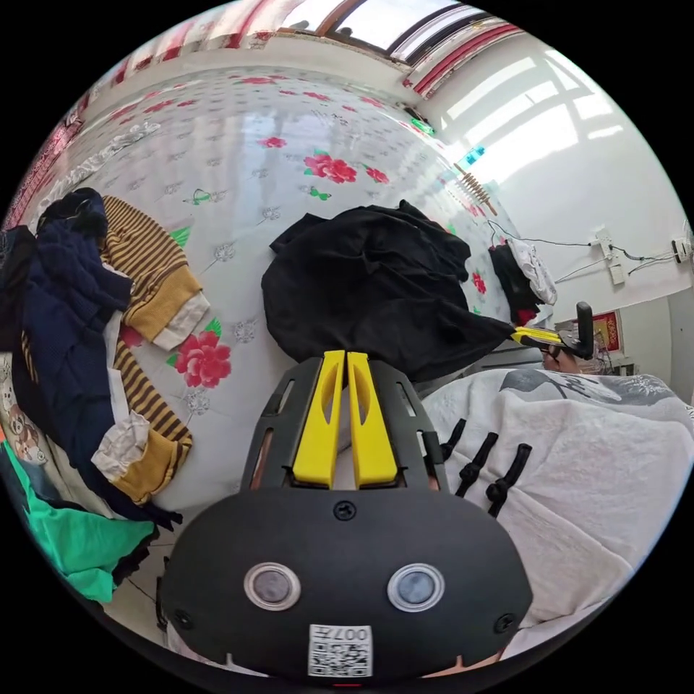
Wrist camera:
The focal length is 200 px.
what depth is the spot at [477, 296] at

59.1 cm

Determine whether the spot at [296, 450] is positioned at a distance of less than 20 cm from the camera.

yes

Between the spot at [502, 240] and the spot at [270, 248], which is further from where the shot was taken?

the spot at [502, 240]

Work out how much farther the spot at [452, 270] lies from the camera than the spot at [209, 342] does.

26.9 cm

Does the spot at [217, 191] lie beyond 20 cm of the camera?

yes

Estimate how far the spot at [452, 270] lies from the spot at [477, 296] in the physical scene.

15.4 cm

